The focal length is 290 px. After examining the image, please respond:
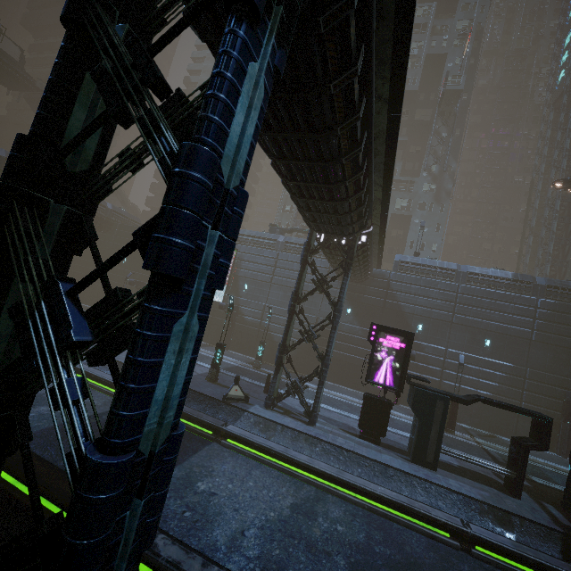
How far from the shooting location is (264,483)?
1092 centimetres

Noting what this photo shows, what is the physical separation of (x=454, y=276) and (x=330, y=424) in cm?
1919

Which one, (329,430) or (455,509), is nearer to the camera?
(455,509)

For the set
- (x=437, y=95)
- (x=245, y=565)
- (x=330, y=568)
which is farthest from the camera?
(x=437, y=95)

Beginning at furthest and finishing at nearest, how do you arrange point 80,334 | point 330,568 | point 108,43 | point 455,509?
point 455,509
point 330,568
point 108,43
point 80,334

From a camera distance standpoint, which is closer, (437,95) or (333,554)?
(333,554)

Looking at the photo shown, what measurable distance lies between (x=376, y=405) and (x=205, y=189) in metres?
15.2

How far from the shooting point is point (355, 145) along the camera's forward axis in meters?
8.50

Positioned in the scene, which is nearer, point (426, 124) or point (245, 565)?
point (245, 565)

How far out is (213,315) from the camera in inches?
1294

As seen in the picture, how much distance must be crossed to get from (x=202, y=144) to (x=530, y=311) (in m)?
30.7

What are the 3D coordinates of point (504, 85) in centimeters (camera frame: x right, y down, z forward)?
(4929, -4508, 6425)

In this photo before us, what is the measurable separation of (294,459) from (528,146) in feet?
267

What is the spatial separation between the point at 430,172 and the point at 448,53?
17.2 meters

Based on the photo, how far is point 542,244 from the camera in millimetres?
40406

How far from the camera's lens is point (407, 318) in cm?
2711

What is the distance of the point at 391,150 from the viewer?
34.5 feet

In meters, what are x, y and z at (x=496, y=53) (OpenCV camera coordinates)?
(49.38, -54.18, 66.81)

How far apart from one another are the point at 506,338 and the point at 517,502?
1616 centimetres

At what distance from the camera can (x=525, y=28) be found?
6494cm

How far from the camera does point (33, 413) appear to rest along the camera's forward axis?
11.7 meters

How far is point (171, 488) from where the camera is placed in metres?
9.37

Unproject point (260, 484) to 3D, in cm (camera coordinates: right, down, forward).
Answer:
(-96, 750, 1074)
